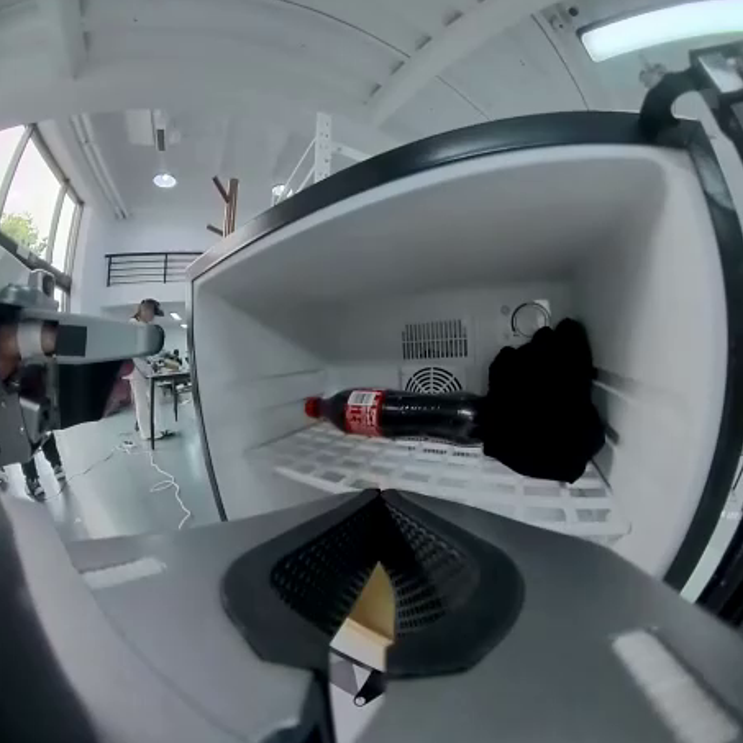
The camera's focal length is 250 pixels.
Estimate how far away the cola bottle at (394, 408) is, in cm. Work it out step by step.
Real size ~ 5.5 cm
Edge pixels: (393, 438), (395, 390)
Size in the image = sqrt((395 - 393)**2 + (438 - 390)**2) = 48 px
Distance = focal length * real size / size in the image = 250 * 5.5 / 48 = 28.6 cm
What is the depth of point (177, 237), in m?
4.257
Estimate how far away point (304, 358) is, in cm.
35.0
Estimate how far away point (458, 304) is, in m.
0.297
